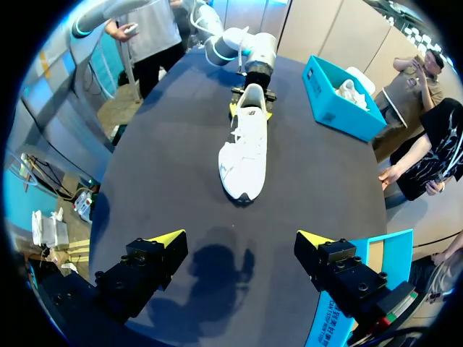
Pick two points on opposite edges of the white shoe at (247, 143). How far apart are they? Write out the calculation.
Physical size ≈ 9.2 cm
Edge pixels: (225, 143), (266, 143)
Size in the image = 266 − 225 = 41 px
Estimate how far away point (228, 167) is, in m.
0.31
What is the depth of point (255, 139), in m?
0.31
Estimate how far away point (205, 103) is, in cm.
44.8
